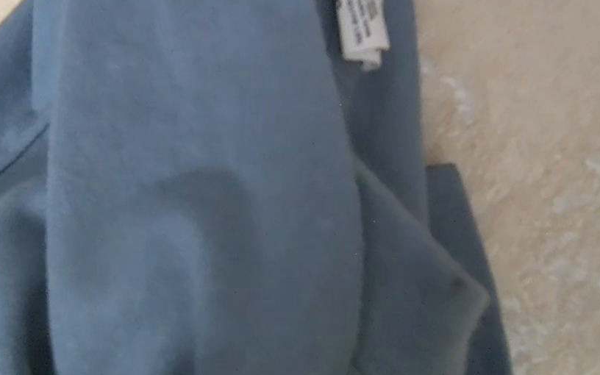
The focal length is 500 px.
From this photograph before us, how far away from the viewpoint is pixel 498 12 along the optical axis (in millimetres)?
141

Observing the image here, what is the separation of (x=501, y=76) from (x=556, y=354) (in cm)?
6.7

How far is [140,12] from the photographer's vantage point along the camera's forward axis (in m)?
0.107

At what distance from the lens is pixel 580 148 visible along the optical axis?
13.6cm

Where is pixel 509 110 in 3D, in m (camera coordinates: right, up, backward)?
(0.052, 0.018, -0.139)

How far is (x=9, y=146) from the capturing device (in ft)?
0.471

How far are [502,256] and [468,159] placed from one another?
0.082 feet

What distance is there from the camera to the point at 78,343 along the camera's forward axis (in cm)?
8.9

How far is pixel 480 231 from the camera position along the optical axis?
13.9cm

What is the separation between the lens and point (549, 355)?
0.134 metres

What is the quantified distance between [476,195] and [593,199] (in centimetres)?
2.6

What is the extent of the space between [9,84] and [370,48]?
110 millimetres

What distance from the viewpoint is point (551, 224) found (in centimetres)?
13.6

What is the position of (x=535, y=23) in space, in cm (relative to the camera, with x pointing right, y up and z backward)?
(5.8, 3.9, -13.9)

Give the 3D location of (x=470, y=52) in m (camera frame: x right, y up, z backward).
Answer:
(0.043, 0.033, -0.142)

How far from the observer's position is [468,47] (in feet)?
0.465
